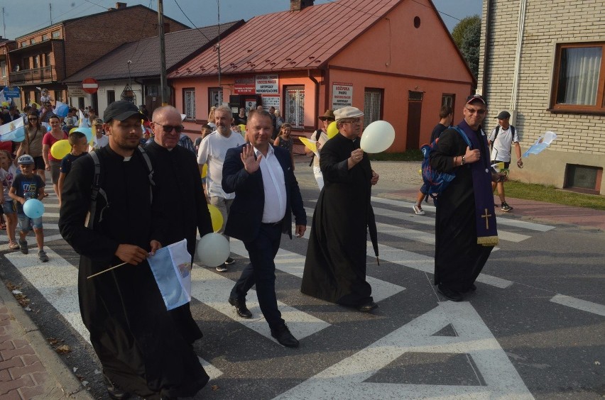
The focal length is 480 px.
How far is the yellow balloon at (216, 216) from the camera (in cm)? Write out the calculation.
Edge pixels: (212, 204), (218, 232)
Actual span ≈ 30.4 cm
Apparent span = sqrt((218 - 212)^2 + (232 - 204)^2) = 29 px
Distance = focal length * actual span / apparent span = 480 * 30.4 / 29 = 503.2 cm
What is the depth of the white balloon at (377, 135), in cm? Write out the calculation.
Edge pixels: (361, 137), (395, 137)
Actual span ≈ 30.1 cm
Apparent span = 395 - 361 = 34 px
Distance = focal length * actual span / apparent span = 480 * 30.1 / 34 = 424.9 cm
